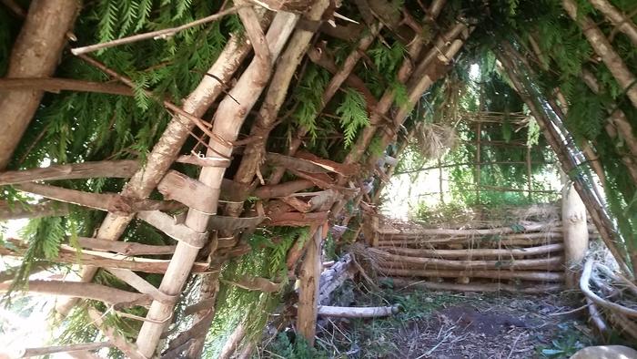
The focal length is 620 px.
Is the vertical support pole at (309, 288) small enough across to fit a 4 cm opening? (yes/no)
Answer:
No
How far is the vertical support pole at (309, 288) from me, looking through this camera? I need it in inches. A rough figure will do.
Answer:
130 in, roughly.
